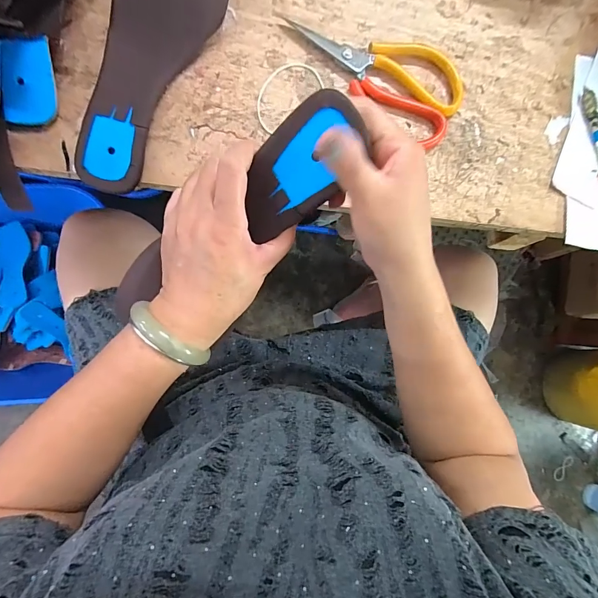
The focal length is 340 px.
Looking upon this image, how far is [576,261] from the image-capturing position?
102.0 cm

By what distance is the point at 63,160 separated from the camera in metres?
0.33

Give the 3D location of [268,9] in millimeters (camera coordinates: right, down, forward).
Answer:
(-31, -286, 377)

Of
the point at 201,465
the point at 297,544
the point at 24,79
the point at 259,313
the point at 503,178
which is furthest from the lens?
the point at 259,313

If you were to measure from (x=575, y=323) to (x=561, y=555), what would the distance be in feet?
3.53

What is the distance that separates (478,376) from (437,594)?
18.6cm

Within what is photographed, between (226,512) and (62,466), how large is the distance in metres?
0.14

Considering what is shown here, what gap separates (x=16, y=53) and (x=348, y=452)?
43.7cm

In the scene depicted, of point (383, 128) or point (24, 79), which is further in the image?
point (24, 79)

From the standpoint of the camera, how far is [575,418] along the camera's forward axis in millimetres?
1053

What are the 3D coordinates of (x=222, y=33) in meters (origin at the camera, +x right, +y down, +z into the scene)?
(-0.076, -0.258, 0.368)

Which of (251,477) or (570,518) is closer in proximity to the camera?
(251,477)

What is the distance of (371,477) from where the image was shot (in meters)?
0.22

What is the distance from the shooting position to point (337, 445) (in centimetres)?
26.7

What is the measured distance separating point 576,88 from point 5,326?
1.13 metres

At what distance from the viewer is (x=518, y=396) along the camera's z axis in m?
1.09

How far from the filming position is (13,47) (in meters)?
0.32

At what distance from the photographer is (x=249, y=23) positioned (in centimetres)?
37.5

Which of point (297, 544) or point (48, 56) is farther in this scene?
point (48, 56)

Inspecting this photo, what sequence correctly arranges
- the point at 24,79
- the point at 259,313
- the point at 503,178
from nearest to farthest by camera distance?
the point at 24,79 → the point at 503,178 → the point at 259,313

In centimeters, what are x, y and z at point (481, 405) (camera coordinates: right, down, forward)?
(16.2, 9.6, 29.7)

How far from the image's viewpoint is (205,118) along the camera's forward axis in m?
0.36

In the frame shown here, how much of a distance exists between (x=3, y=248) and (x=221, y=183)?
3.137 feet
